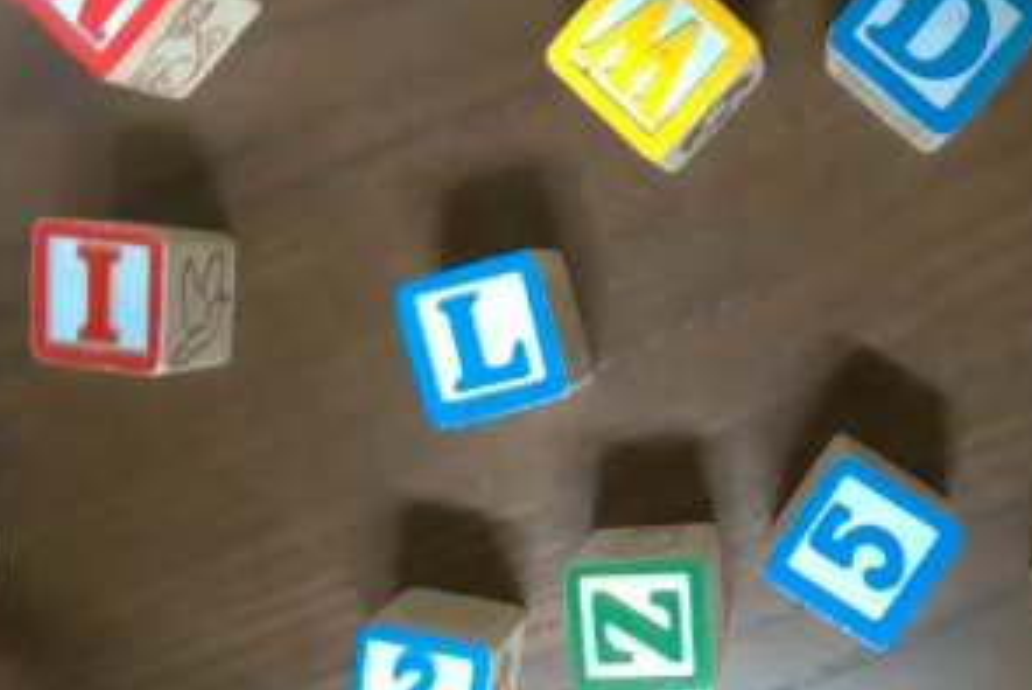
If a push sent the yellow cube @ 659,57 sliding toward the blue-lettered cube @ 869,537, which direction would it head from the camera's viewpoint, right or left?
=> Right
Reading across the image the way English is read, which one comes later, the blue-lettered cube @ 869,537 or the yellow cube @ 659,57?
=> The blue-lettered cube
